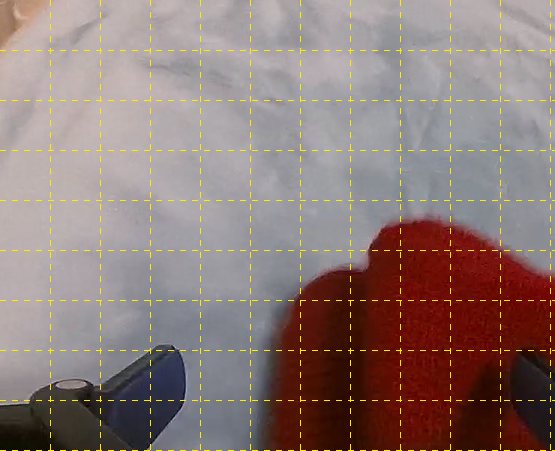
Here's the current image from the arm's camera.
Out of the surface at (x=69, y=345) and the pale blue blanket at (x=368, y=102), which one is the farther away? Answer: the pale blue blanket at (x=368, y=102)
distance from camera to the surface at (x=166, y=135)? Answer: about 11.2 in
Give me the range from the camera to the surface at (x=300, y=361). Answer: about 7.2 in
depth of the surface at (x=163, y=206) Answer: about 10.2 in
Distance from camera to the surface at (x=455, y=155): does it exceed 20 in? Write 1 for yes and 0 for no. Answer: 0
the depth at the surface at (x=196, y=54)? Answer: about 12.6 in
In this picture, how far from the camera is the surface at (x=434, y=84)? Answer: about 14.1 in
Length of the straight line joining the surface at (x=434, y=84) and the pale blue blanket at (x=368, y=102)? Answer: about 2.3 in
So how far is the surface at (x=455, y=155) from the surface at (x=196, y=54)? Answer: about 6.3 in
